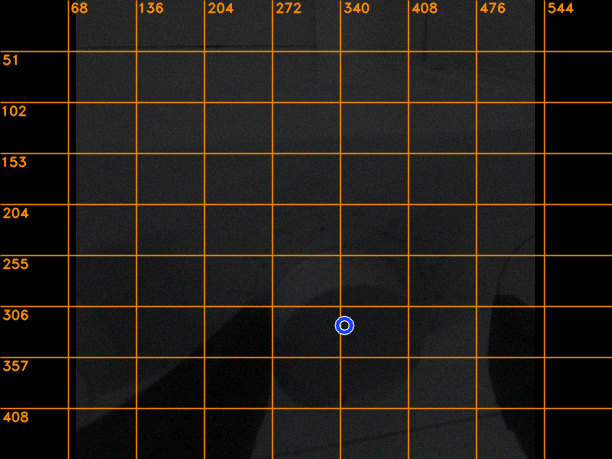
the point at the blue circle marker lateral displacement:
left by 6 millimetres
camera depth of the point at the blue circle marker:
109 millimetres
